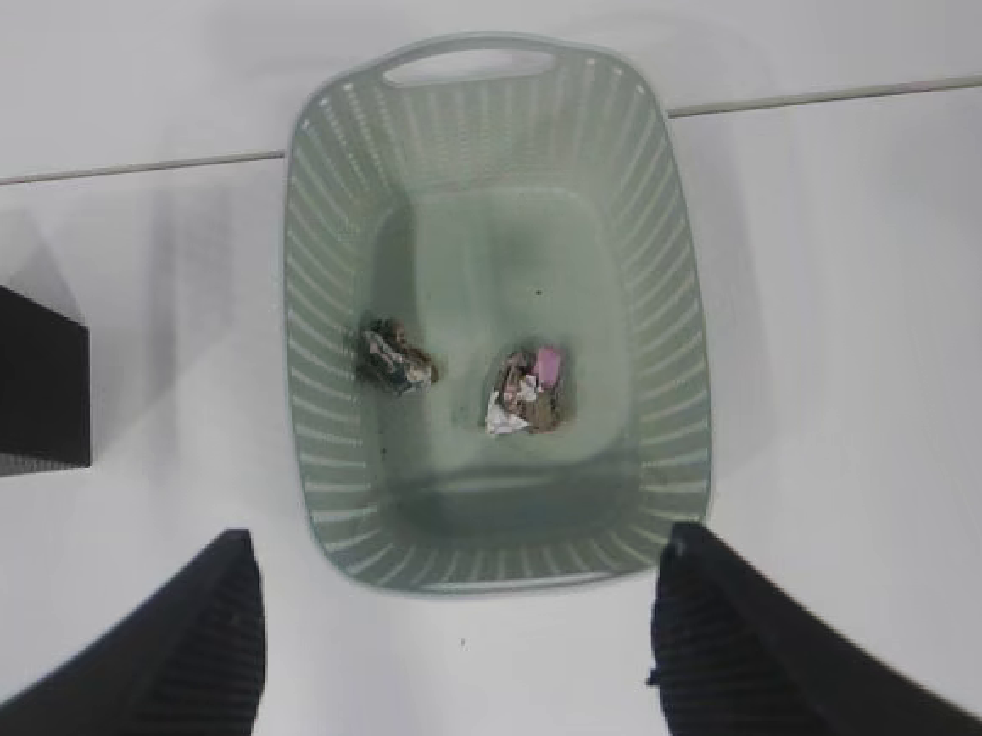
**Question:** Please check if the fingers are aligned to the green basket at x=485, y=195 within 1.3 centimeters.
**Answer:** no

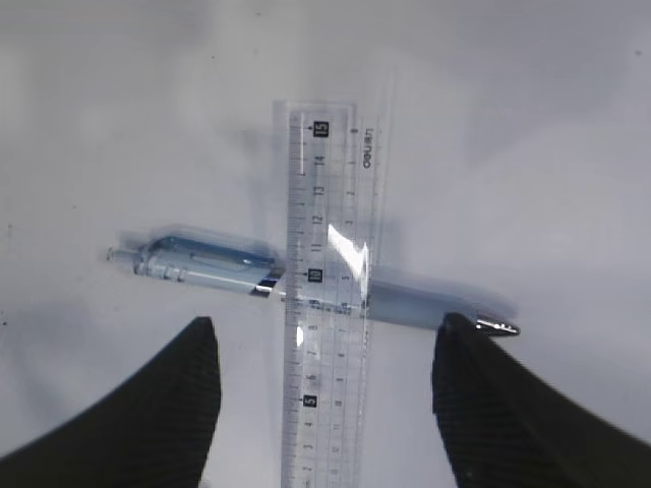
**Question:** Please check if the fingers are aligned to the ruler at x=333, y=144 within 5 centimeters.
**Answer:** yes

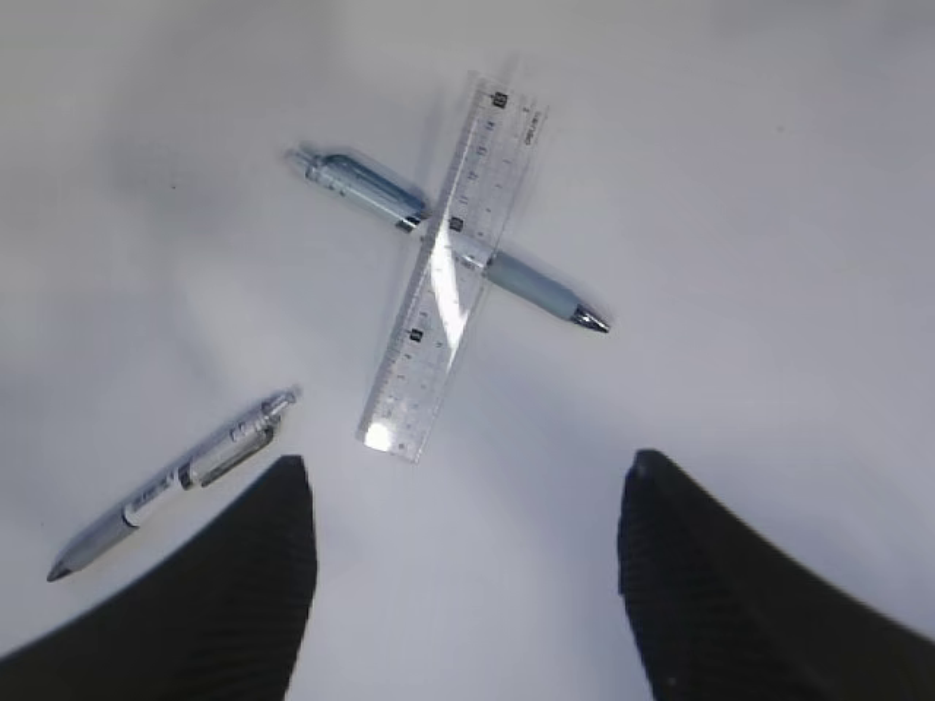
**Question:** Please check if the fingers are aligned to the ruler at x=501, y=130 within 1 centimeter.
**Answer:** no

